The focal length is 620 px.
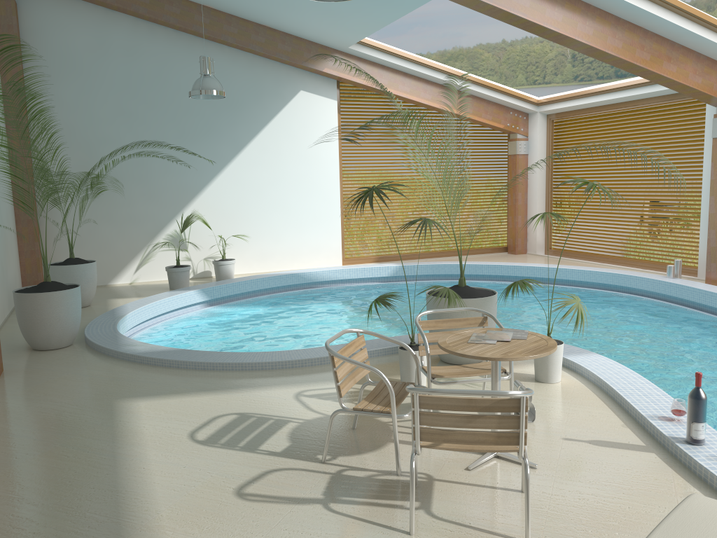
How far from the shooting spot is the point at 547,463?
371 cm

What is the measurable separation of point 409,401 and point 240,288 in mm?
6260

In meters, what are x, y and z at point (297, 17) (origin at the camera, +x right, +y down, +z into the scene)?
(-1.02, -4.18, 10.34)

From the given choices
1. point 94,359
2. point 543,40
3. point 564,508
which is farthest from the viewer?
point 543,40

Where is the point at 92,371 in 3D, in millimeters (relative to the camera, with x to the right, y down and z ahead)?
(-2496, 961, 5817)

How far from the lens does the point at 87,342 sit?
22.4 feet

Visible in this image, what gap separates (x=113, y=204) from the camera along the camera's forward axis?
10781 millimetres

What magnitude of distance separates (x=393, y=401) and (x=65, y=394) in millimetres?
3135

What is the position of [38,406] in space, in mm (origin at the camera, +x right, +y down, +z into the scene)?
(-2528, 1088, 4910)

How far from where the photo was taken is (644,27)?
804 centimetres

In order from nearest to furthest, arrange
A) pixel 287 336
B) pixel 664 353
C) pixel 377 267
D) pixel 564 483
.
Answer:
1. pixel 564 483
2. pixel 664 353
3. pixel 287 336
4. pixel 377 267

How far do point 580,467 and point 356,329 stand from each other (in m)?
1.60

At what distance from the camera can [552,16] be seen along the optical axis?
7493mm

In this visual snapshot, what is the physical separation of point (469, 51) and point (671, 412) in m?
16.2

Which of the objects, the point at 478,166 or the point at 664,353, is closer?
the point at 664,353

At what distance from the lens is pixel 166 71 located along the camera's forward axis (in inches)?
427

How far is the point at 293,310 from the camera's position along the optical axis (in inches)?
379

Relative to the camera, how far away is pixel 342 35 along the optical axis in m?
10.8

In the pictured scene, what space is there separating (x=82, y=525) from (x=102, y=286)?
27.3 ft

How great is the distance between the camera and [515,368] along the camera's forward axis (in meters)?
5.56

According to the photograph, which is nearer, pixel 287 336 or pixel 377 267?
pixel 287 336

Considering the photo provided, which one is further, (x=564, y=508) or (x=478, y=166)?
(x=478, y=166)

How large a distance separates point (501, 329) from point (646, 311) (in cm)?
586
